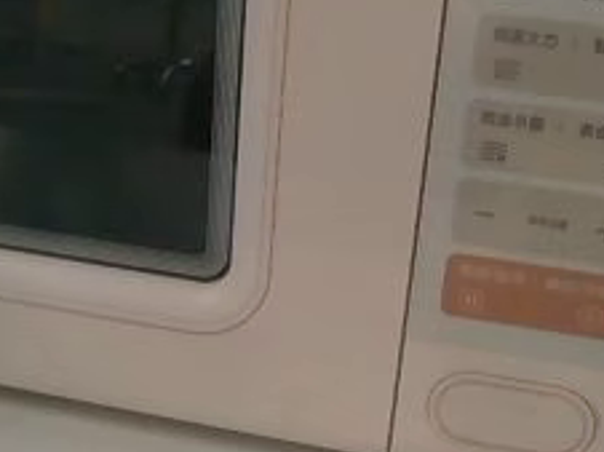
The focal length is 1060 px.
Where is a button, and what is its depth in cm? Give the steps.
Position in the image: (527, 418)
Opposite edges: (428, 402), (595, 428)
Size in the image = √((595 - 428)² + (428 - 402)²) = 169 px
Real size ≈ 5.7 cm
Depth = focal length · real size / size in the image = 1060 · 5.7 / 169 = 35.8 cm
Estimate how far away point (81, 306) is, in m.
0.392
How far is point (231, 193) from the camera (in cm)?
36.5
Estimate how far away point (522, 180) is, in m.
0.335
